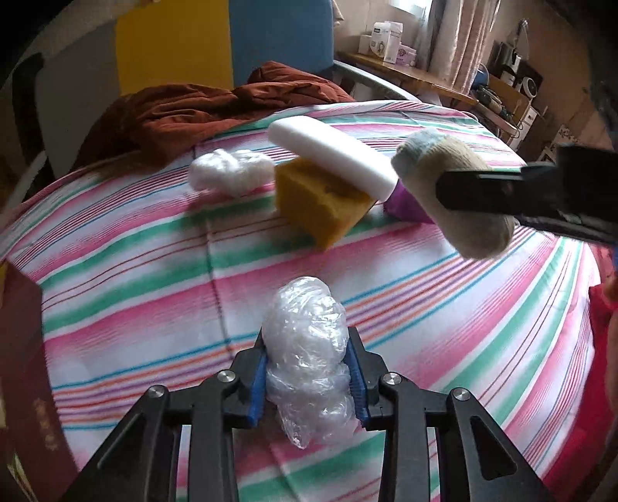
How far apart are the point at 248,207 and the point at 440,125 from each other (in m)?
0.424

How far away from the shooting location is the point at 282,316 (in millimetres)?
97

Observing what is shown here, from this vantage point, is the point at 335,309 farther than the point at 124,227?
No

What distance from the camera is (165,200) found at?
172mm

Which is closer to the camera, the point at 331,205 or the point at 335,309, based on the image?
the point at 335,309

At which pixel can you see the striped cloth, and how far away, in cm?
(154, 270), 13.8 cm

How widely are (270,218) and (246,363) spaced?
0.372 feet

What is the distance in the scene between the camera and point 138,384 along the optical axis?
0.099 m

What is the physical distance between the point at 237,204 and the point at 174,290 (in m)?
0.083

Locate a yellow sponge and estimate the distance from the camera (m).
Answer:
(320, 200), 0.142 m

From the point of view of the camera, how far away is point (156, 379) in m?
0.103

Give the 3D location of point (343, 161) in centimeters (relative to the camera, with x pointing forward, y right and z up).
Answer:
(14.3, 2.3, 7.1)

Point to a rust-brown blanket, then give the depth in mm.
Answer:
(201, 112), 206 mm

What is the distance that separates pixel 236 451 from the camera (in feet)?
0.293

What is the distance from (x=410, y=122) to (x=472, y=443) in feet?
1.428

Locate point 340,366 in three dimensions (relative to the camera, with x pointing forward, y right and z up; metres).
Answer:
(0.092, 0.014, -0.039)

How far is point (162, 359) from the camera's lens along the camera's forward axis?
0.109 meters

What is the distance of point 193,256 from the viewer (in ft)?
0.480

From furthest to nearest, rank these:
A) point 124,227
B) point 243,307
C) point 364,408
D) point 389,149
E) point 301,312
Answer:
point 389,149 > point 124,227 > point 243,307 > point 301,312 > point 364,408

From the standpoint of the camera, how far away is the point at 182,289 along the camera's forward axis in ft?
0.438
